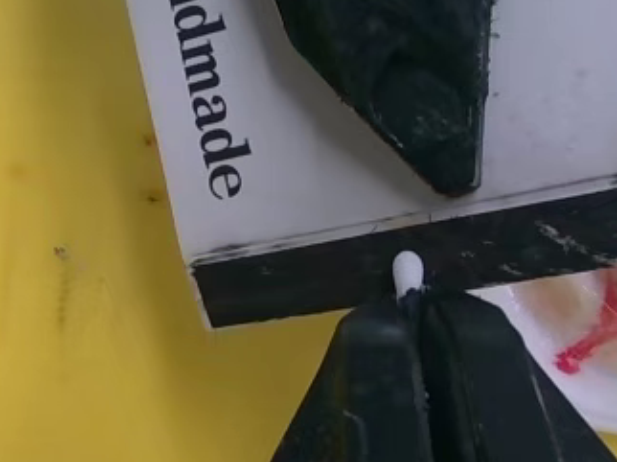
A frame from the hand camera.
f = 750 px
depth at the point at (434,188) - 102 mm.
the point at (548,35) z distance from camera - 96 mm.
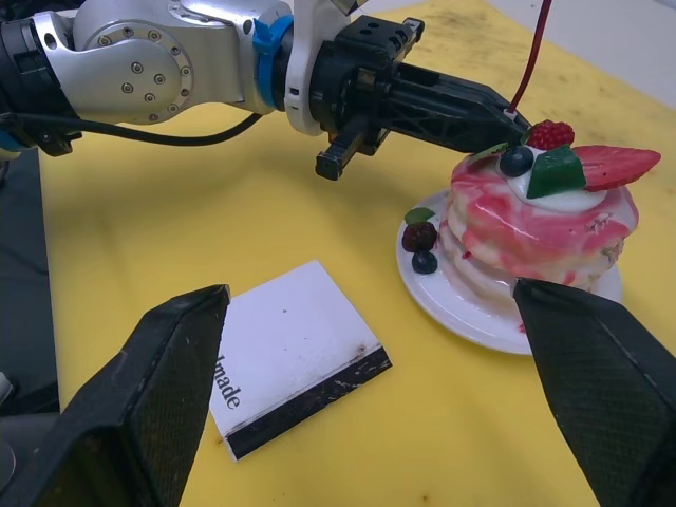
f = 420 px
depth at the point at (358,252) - 250 mm.
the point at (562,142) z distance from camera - 186 mm.
